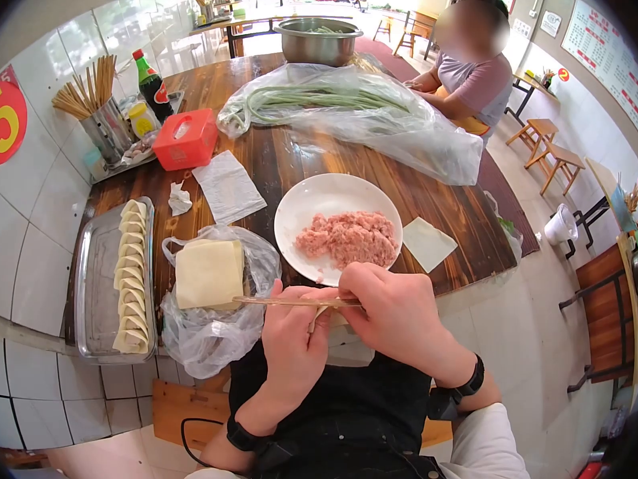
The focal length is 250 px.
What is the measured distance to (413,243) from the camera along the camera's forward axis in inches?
15.68

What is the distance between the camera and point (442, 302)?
1.196m

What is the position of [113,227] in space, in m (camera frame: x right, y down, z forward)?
(-0.412, -0.026, 0.367)

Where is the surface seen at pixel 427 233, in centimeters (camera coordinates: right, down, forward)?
(19.4, -1.2, 40.9)

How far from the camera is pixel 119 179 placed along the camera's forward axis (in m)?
0.443

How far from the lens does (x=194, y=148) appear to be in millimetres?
406

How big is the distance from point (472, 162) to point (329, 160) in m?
0.321

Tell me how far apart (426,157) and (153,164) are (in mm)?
632

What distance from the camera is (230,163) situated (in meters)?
0.457

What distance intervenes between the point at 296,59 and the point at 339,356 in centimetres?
92.3

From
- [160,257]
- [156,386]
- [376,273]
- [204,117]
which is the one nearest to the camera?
[376,273]

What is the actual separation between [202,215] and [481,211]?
0.569m

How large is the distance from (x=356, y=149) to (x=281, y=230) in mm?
262

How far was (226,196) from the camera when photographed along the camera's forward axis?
42.2 centimetres

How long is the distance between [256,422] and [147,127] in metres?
0.681

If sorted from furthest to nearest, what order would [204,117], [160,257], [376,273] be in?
1. [204,117]
2. [160,257]
3. [376,273]

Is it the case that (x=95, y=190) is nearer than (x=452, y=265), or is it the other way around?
(x=452, y=265)

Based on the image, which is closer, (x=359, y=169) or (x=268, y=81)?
(x=359, y=169)

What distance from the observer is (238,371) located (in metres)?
0.510

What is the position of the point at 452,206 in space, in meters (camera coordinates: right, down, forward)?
(0.277, -0.068, 0.450)

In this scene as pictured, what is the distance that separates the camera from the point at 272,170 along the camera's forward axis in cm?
45.8

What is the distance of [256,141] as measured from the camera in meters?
0.498

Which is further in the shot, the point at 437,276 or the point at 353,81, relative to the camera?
the point at 353,81
